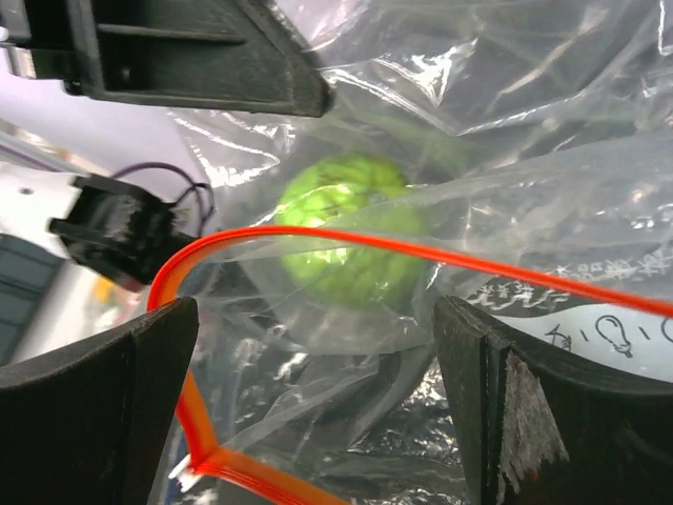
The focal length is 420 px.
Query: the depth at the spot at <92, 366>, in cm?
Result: Around 8.2 cm.
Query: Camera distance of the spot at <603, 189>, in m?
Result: Around 0.147 m.
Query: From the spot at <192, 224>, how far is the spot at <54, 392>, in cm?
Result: Around 43.3 cm.
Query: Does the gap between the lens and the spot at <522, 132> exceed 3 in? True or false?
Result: True.
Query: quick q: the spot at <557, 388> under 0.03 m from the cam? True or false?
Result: False.
